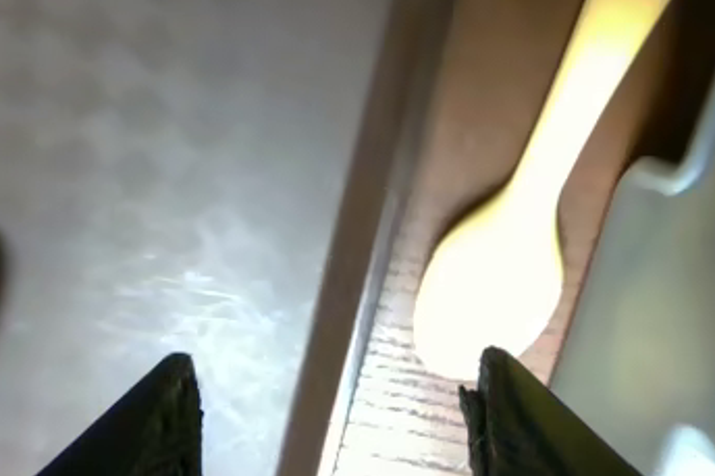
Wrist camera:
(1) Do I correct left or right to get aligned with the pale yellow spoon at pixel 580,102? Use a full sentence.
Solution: The lateral correction needed for the pale yellow spoon at pixel 580,102 is to the right.
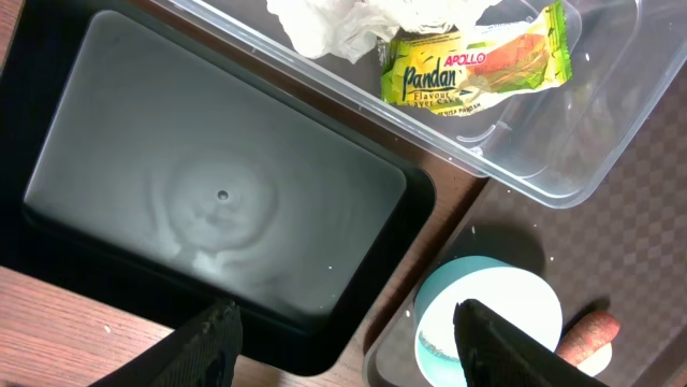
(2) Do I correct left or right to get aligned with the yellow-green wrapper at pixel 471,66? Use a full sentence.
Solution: The lateral correction needed for the yellow-green wrapper at pixel 471,66 is to the right.
